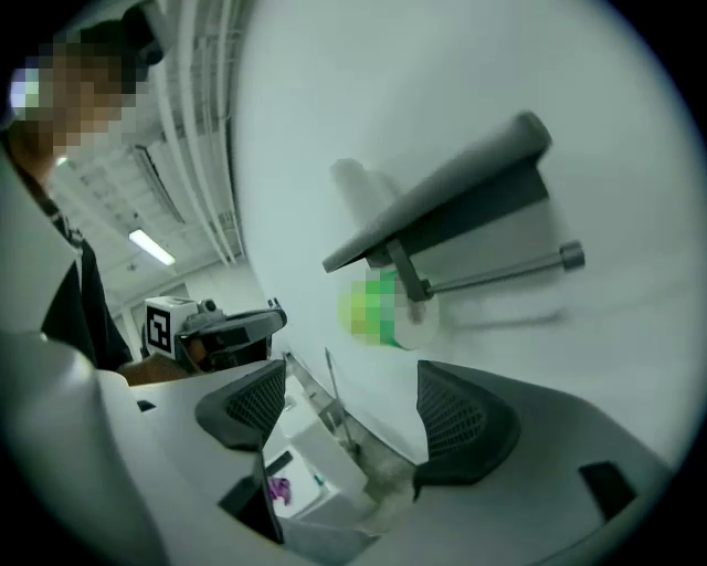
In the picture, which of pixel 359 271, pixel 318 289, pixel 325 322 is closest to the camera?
pixel 359 271

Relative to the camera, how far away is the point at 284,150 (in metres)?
0.407

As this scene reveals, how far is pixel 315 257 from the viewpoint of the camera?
1.679 ft

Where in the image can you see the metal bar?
(498, 274)

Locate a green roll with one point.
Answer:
[380, 310]

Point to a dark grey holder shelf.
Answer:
(442, 216)

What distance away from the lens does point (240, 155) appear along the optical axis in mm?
961

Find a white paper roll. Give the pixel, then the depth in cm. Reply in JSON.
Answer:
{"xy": [359, 187], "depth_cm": 20.0}

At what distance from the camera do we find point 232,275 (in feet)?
12.736

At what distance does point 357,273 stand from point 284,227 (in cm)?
46.3

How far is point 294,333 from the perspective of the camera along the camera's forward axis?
5.684 feet

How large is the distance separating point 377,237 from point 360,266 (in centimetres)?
18.3

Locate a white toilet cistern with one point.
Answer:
[322,453]

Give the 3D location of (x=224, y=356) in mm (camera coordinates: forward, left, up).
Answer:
(189, 177, -109)

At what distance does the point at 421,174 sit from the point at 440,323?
21.4cm

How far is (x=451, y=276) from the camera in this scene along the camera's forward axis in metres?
0.195

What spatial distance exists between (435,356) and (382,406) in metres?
0.485

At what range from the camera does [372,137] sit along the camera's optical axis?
198mm

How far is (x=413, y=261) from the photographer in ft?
0.763

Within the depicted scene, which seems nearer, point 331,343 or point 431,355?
point 431,355

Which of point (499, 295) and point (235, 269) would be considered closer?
point (499, 295)

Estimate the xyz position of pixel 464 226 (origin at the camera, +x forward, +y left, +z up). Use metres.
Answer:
(0.158, -0.126, 0.059)
